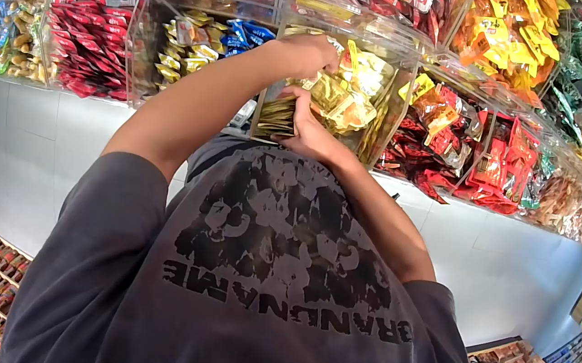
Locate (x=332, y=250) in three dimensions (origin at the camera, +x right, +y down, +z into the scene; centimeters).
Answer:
(4.6, 7.6, 29.8)

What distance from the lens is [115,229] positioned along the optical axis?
0.176 meters

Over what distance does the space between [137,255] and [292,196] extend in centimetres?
21.4

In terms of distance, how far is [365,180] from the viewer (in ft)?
1.417

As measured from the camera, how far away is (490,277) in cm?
202.2

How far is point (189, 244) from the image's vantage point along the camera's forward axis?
211 millimetres

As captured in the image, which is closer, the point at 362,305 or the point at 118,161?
the point at 118,161

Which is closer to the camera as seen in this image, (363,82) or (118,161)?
(118,161)

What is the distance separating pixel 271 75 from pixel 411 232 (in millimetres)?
302

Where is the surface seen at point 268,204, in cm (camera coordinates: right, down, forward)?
(-2.6, 2.7, 32.7)

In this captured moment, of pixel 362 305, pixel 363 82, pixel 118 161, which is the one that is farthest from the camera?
pixel 363 82

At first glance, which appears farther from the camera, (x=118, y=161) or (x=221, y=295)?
(x=118, y=161)

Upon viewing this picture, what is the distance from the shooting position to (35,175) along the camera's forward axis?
107.9 cm

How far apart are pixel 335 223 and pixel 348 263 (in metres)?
0.079

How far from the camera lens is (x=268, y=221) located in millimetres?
302

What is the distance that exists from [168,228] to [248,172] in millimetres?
150

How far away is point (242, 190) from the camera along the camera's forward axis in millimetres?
323

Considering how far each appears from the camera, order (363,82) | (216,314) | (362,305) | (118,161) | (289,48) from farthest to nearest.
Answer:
(363,82) → (289,48) → (362,305) → (118,161) → (216,314)

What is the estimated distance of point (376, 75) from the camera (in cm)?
48.8

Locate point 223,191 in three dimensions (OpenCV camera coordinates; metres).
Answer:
(-0.077, 0.012, 0.313)

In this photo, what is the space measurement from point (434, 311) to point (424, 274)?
0.084 metres

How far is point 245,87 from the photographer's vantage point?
0.997ft

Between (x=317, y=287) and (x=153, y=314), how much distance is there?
141mm
